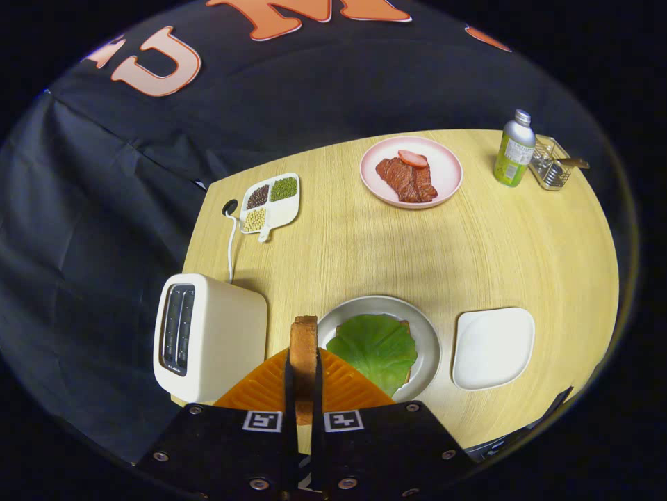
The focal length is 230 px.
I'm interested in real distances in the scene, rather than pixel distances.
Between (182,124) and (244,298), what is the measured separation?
80.4cm

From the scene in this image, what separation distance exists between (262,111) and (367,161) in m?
0.402

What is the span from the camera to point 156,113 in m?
0.490

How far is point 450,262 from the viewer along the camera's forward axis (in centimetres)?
33.8

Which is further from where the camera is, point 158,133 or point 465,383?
point 158,133

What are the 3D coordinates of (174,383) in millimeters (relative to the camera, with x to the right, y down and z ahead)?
(-210, 207, 201)

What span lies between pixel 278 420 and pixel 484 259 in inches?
14.95

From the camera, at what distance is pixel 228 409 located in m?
0.059

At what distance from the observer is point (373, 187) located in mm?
438

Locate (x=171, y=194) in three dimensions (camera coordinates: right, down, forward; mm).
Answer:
(-698, -296, 792)

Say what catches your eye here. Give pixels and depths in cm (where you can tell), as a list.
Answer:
- bottle (513, 149)
- leafy greens (375, 348): 29.1 cm
- cream toaster (209, 337): 24.2 cm
- wire basket (549, 168)
- white square tray (492, 346)
- pale wooden bench (479, 243): 33.2 cm

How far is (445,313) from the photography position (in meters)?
0.306

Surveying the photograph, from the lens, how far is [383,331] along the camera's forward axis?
301 mm

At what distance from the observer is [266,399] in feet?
0.250

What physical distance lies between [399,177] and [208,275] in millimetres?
504

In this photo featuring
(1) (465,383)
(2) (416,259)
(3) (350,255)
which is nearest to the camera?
(1) (465,383)

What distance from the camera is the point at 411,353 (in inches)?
10.91

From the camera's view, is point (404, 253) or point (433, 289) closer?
point (433, 289)
